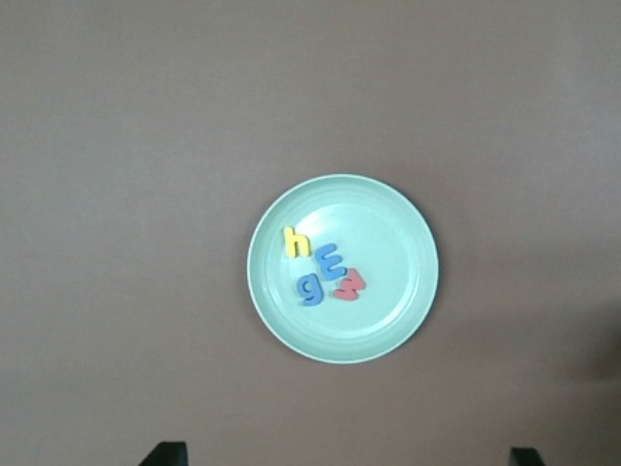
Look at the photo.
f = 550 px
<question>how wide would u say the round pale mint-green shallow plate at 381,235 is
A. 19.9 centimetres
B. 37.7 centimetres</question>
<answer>A. 19.9 centimetres</answer>
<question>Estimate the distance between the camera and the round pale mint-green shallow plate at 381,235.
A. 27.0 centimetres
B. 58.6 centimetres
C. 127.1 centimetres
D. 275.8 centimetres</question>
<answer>B. 58.6 centimetres</answer>
